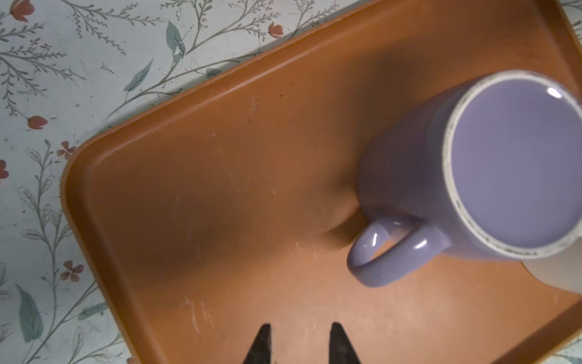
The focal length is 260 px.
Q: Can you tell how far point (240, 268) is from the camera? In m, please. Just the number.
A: 0.176
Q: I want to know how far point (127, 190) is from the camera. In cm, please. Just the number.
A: 17.7
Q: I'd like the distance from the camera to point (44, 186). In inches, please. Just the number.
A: 7.0
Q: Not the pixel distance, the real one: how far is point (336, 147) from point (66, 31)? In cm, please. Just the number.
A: 20.3
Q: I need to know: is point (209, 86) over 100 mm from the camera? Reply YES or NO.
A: YES.
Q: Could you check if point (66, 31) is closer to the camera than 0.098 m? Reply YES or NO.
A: NO.
